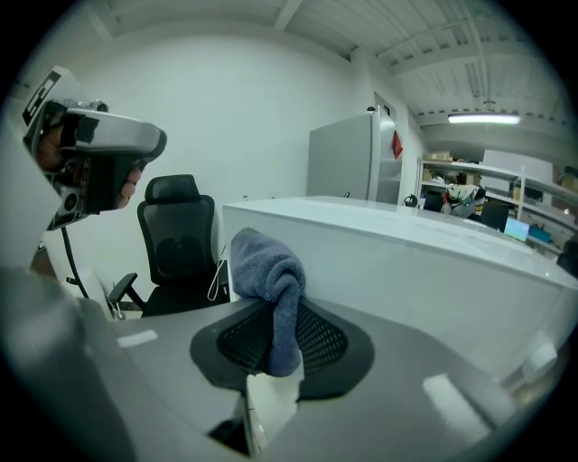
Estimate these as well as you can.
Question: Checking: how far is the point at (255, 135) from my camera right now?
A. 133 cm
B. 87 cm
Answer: B.

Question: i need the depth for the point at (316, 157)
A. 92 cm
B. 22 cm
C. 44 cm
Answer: A.

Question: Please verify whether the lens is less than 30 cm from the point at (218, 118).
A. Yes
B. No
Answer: B.

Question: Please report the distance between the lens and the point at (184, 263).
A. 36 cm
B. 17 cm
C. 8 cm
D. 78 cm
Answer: D.

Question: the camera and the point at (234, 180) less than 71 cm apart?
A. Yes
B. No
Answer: B.

